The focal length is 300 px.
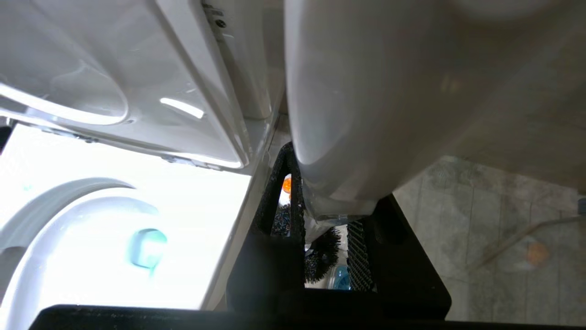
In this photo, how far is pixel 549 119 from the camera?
628 millimetres

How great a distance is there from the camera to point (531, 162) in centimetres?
80.3

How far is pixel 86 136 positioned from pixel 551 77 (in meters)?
0.803

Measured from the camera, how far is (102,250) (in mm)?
583

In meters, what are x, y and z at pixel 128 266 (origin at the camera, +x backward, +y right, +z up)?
(-0.605, -0.340, -0.215)

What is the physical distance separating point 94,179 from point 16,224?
5.22 inches

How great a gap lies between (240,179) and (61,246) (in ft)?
1.216

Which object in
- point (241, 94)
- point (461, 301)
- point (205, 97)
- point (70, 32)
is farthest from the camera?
point (461, 301)

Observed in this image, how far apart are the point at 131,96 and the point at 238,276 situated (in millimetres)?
284

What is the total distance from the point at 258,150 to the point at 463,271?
0.680 m

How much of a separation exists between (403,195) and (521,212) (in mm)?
341

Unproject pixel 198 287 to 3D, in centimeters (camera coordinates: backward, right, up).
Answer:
(-42.5, -13.8, -18.0)

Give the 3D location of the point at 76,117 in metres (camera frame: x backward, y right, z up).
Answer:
(-0.367, -0.271, 0.057)

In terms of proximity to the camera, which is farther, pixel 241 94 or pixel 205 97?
pixel 241 94

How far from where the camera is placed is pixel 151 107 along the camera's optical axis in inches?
12.29

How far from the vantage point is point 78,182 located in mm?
484

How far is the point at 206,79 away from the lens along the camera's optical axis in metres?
0.256

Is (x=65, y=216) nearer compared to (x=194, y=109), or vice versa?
(x=194, y=109)

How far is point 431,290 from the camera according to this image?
0.069 m

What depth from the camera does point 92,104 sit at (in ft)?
1.240

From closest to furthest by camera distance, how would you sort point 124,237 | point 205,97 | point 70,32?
point 70,32 → point 205,97 → point 124,237

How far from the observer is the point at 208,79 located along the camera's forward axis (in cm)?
25.8

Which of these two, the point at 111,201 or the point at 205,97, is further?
the point at 111,201
